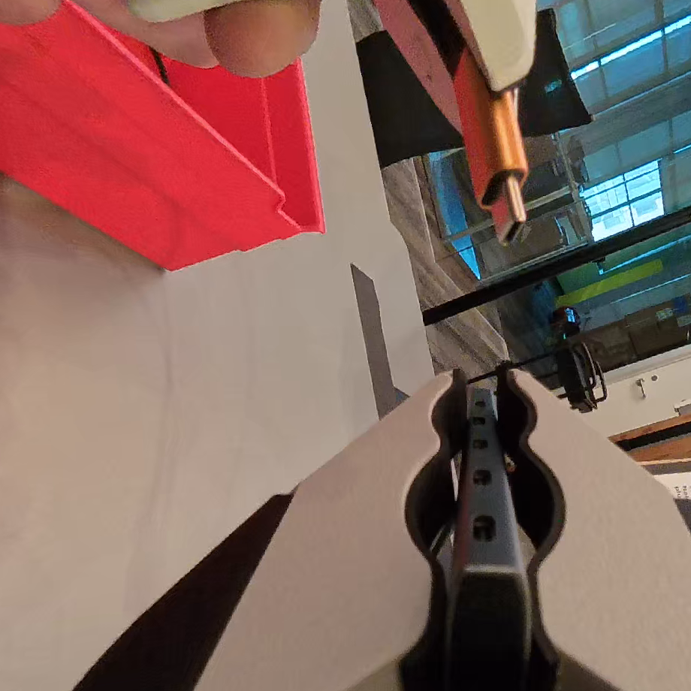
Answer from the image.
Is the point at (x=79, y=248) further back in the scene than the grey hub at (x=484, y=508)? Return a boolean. true
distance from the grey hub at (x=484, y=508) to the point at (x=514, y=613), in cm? 2.2 centimetres
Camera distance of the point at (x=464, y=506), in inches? 3.3 inches
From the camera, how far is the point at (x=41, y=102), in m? 0.300 metres
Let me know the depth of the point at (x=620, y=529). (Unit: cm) 7.8 centimetres
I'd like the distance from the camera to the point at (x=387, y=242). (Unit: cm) 80.5 centimetres
